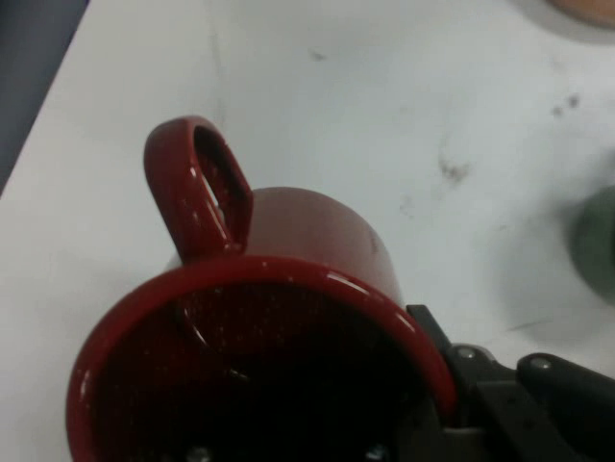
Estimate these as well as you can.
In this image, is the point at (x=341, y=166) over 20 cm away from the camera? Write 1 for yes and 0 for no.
1

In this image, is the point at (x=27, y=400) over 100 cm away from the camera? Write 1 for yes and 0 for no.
0

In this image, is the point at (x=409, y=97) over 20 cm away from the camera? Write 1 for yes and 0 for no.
1

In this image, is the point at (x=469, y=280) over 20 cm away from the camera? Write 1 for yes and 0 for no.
1

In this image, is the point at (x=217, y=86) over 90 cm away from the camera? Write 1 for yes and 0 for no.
0

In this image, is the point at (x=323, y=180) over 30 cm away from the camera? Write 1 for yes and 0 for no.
1

